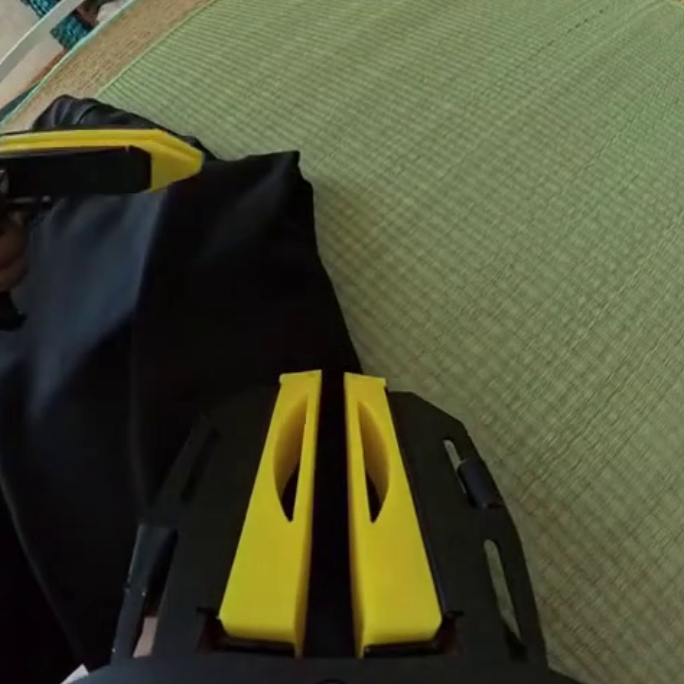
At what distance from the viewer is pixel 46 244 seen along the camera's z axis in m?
0.327

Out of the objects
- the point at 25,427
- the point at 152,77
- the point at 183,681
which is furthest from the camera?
the point at 152,77

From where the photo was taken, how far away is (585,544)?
170 mm

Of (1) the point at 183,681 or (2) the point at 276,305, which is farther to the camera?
(2) the point at 276,305

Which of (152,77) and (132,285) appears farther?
(152,77)

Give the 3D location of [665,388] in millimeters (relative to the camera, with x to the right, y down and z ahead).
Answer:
(181, 21, 183)

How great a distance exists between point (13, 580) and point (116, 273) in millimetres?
289

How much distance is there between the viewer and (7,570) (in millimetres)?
249

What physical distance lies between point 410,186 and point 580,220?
11.4 cm

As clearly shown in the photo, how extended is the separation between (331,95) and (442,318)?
0.227 metres

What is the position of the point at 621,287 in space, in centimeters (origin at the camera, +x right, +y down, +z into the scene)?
(16.4, -3.6, 20.7)

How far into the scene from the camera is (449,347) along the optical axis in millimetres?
226

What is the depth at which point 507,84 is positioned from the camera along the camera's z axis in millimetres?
277

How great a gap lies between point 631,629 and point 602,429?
0.112 metres

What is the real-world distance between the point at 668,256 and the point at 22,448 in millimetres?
478

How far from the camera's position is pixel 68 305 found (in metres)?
0.293

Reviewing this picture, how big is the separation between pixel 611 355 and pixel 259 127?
12.64 inches

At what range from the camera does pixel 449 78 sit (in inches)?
11.56

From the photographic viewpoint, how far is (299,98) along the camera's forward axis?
32.9 centimetres

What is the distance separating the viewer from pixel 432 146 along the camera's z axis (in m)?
0.274

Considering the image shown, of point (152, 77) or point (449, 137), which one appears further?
point (152, 77)

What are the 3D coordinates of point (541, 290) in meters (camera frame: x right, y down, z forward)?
(0.116, -0.032, 0.220)

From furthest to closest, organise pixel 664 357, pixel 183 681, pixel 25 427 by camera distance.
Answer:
1. pixel 25 427
2. pixel 664 357
3. pixel 183 681
